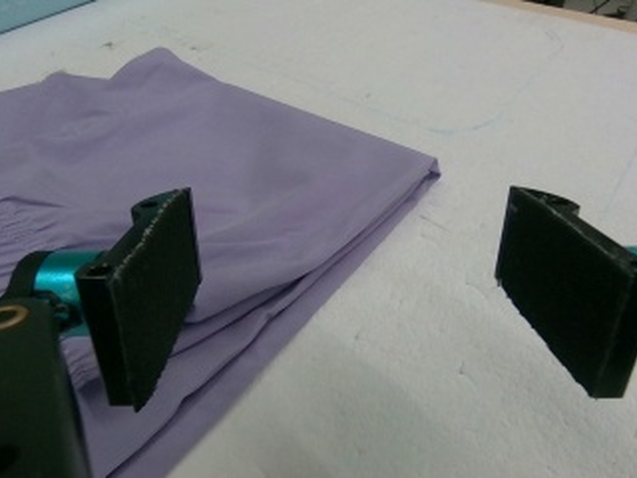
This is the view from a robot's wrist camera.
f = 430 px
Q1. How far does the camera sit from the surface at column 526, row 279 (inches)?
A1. 3.9 inches

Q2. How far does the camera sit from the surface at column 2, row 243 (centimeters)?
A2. 16.5 centimeters

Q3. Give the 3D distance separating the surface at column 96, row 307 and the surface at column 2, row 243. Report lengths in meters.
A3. 0.125 meters

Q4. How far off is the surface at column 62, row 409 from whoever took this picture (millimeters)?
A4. 51 millimeters

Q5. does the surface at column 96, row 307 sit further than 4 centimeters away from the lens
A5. yep

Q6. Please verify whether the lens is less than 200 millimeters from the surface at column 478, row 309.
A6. yep

